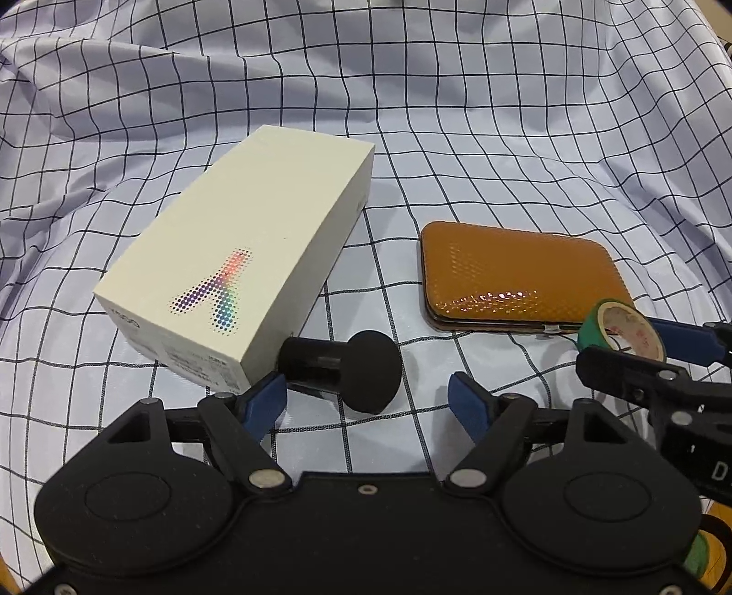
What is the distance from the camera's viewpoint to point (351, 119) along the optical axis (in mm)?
335

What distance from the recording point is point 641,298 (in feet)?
0.662

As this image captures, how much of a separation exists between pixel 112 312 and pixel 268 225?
9.3cm

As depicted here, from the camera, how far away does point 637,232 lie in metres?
0.254

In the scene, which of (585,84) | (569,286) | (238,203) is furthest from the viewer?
(585,84)

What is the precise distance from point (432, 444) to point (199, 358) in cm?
11.1

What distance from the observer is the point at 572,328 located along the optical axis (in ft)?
0.596

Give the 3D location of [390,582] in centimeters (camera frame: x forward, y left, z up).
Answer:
(3.7, -0.3, -4.2)

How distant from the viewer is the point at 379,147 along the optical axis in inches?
12.47

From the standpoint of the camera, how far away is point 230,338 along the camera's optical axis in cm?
12.2

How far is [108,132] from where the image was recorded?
251 millimetres

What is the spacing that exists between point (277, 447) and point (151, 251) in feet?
0.376

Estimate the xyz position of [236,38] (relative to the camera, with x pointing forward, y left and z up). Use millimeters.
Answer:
(247, 132, 259)

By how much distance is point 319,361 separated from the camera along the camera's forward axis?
5.91 inches

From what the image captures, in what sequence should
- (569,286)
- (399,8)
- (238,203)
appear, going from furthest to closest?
(399,8) > (569,286) > (238,203)

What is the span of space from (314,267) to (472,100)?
30.8cm

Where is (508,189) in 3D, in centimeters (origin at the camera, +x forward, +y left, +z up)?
(29.1, -13.2, 10.3)

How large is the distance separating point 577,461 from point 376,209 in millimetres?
231

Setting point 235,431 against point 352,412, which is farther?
point 352,412

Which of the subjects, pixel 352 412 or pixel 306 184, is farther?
pixel 306 184

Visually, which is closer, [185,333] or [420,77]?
[185,333]

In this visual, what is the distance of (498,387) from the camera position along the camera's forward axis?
16.4 cm

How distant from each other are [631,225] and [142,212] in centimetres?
46.2
